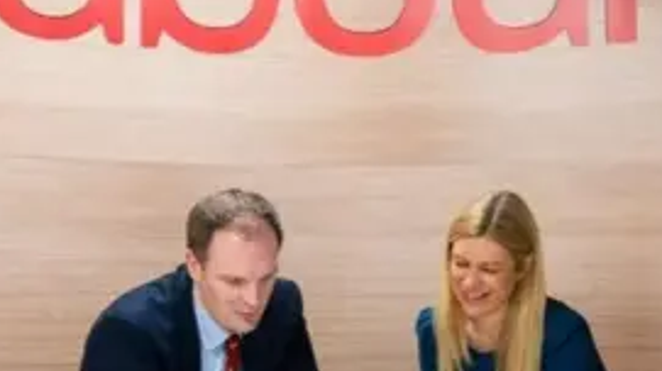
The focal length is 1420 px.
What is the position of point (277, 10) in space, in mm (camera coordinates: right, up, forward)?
(-147, 476, 3911)

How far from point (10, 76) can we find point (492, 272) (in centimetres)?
137

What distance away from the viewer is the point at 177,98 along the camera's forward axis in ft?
12.4

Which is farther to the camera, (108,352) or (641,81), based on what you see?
(641,81)

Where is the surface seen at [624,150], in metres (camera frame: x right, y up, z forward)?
(0.76, 0.09, 3.73)

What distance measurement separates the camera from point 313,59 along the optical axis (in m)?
3.94

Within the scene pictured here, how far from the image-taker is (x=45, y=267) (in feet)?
11.9

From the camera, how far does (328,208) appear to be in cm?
394

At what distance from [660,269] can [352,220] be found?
839 mm

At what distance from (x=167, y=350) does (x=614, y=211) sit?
4.99ft

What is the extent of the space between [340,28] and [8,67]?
0.93m

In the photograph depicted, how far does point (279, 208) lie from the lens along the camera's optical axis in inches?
155

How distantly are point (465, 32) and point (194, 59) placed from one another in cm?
74

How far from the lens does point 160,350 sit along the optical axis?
2645mm

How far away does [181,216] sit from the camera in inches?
150

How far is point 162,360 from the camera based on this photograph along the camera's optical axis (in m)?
2.65

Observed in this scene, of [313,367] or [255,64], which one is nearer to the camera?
[313,367]

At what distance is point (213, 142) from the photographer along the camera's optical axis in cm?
384

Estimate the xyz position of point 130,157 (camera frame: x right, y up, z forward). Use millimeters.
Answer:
(-526, 73, 3734)

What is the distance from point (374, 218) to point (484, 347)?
949 mm

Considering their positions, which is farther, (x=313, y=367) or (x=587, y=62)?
(x=587, y=62)
